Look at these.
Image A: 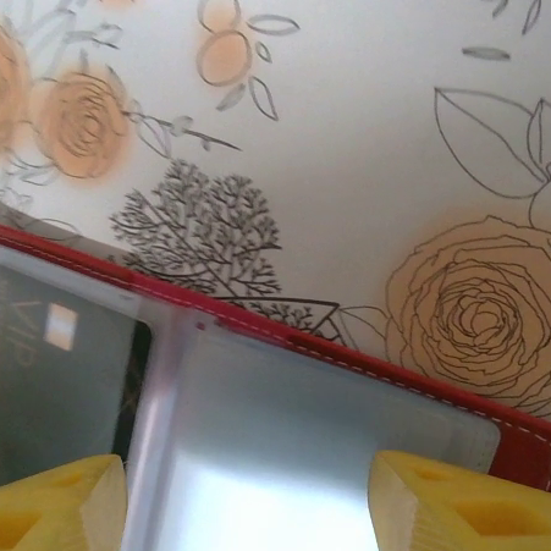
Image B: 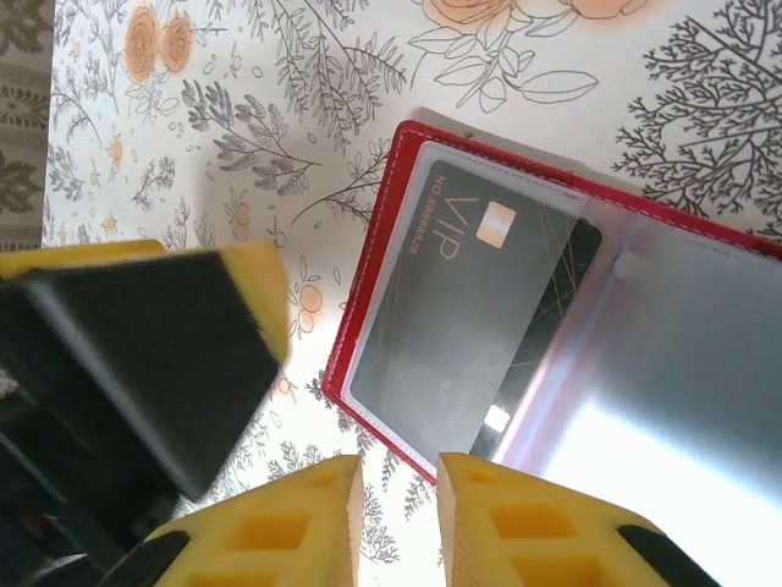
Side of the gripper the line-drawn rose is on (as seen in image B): left
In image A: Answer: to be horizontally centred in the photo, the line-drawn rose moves left.
